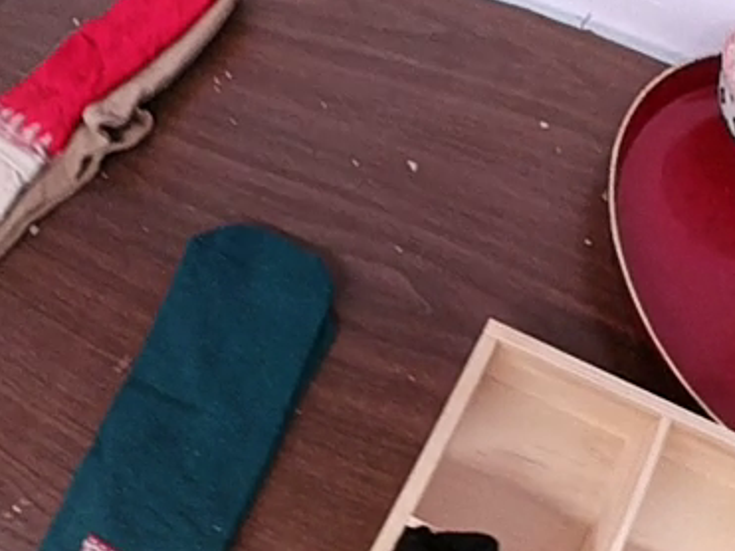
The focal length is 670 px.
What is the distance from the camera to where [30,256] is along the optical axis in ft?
1.17

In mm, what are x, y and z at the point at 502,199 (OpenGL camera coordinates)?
(74, 42, -365)

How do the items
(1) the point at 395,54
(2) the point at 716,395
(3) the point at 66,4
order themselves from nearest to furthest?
(2) the point at 716,395 < (1) the point at 395,54 < (3) the point at 66,4

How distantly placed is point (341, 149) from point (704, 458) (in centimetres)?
25.4

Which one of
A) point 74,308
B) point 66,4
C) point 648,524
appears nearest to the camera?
point 648,524

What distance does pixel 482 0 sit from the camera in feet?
1.44

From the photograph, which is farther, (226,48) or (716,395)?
(226,48)

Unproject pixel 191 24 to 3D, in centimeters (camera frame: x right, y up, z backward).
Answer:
(-11.6, 16.2, -40.7)

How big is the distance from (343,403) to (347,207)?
109mm

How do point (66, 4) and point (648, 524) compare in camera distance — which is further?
point (66, 4)

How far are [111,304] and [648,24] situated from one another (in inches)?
15.46

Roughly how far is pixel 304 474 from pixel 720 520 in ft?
0.66

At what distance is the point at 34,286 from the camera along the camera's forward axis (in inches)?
13.72

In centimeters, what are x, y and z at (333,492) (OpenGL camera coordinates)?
(-1.6, -9.9, -29.7)

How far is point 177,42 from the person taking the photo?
40.5 centimetres

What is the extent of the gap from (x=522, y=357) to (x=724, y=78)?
216 millimetres

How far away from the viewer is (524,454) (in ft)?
0.98

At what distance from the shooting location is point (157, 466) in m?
0.29

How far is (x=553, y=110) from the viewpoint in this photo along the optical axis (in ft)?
1.29

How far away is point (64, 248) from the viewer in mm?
359

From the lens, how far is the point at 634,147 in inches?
14.65

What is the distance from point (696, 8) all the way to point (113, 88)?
383 millimetres
